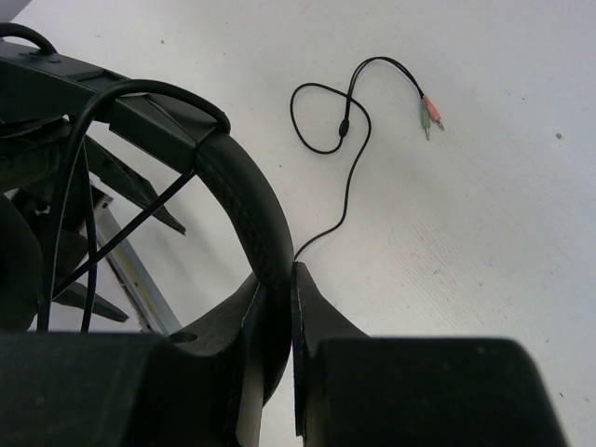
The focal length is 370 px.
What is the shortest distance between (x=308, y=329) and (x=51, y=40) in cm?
72.1

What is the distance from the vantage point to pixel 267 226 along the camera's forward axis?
10.7 cm

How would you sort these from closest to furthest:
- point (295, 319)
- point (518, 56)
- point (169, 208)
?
point (295, 319) → point (518, 56) → point (169, 208)

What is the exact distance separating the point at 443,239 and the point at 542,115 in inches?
6.83

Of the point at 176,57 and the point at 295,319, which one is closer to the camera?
the point at 295,319

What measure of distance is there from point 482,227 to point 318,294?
1.130 feet

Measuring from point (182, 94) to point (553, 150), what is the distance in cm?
42.5

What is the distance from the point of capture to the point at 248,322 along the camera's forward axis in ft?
0.293

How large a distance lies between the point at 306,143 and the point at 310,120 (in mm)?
32

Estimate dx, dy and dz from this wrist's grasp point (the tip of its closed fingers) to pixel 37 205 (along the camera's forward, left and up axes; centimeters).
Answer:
(13.7, 20.0, 3.5)

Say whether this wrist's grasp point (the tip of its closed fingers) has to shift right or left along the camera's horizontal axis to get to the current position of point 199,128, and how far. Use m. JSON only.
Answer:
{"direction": "left", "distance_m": 0.021}

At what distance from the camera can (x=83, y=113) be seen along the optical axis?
0.090m

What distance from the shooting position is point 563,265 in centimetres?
37.3

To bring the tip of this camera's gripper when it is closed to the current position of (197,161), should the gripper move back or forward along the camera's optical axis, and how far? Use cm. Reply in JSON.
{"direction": "back", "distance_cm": 5.2}

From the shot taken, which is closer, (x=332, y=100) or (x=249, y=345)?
(x=249, y=345)

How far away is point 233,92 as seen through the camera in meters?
0.492

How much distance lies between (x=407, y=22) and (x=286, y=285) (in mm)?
452

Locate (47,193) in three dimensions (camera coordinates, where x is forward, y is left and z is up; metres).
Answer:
(0.281, 0.195, 0.028)

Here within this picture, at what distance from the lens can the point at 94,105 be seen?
0.090 metres

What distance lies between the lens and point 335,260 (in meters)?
0.430

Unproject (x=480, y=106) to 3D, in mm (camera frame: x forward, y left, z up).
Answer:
(414, -209, 140)

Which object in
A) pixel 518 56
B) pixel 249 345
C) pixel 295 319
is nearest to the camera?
pixel 249 345

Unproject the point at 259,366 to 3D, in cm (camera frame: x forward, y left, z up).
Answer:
(10.2, 1.1, -3.9)

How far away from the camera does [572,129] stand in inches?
15.28

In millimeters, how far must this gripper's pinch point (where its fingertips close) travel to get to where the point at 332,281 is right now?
286

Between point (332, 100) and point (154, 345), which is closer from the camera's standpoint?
point (154, 345)

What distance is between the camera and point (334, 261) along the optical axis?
0.430 m
